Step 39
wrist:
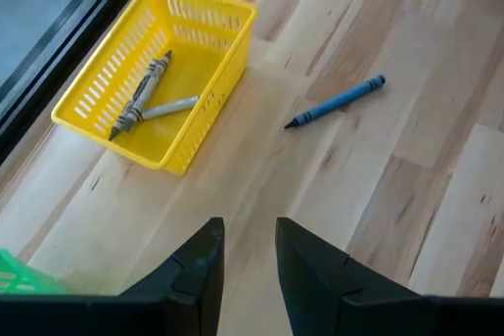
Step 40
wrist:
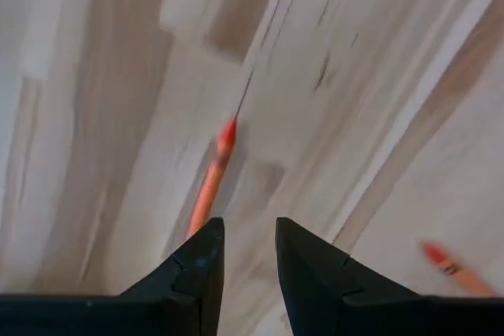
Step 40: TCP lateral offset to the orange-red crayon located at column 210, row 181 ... left 18 millimetres
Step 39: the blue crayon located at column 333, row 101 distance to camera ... 262 millimetres
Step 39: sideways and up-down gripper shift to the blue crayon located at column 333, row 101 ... right 81 millimetres, up 26 millimetres
